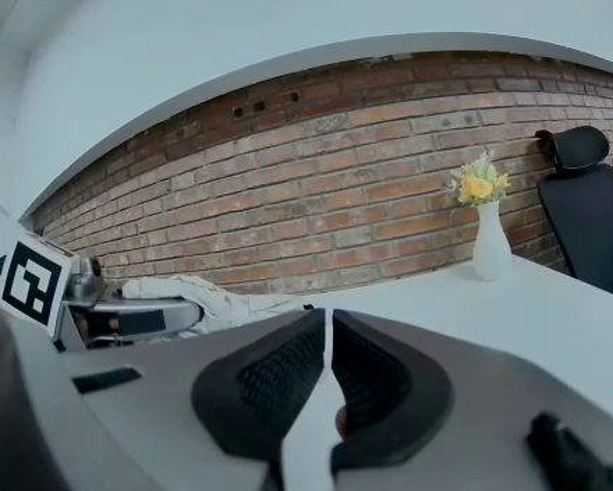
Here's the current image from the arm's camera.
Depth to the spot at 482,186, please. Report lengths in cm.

35.5

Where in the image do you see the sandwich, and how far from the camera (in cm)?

not visible

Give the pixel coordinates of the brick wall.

339,173

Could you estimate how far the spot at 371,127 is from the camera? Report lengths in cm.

53.6

